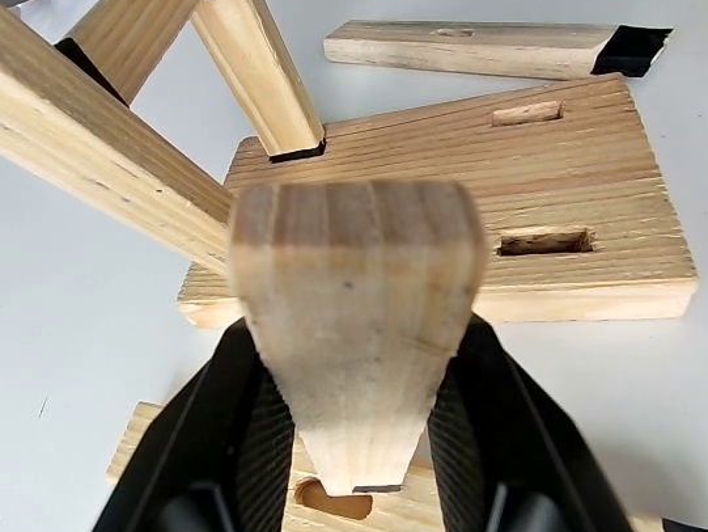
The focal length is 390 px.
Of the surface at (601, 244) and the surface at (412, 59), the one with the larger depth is the surface at (412, 59).
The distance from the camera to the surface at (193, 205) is 14.4 centimeters.
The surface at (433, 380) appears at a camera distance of 6.7 centimeters.
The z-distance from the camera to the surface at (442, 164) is 21.3 centimeters.
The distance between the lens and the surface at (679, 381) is 14.5 centimeters.
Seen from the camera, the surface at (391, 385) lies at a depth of 6.7 centimeters.
